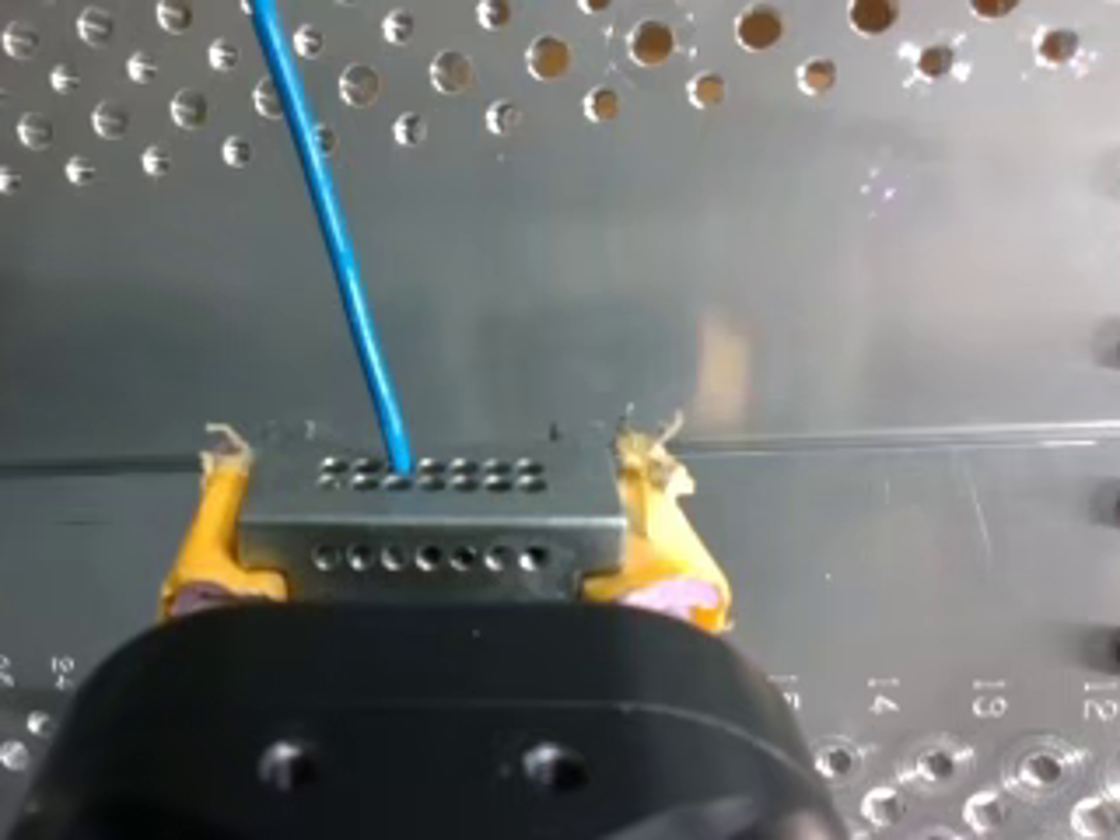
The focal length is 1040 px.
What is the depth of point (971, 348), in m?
0.201
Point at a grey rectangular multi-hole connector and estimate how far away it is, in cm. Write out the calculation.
Pixel: (498, 526)
Opposite edges: (239, 526), (624, 521)
Size in pixels = √((624 − 239)² + (526 − 521)²) = 385 px
Actual size ≈ 4.3 cm
Distance from the camera = focal length × actual size / size in pixels = 1040 × 4.3 / 385 = 11.6 cm
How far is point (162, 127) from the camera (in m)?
0.235
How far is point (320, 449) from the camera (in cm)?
13.1
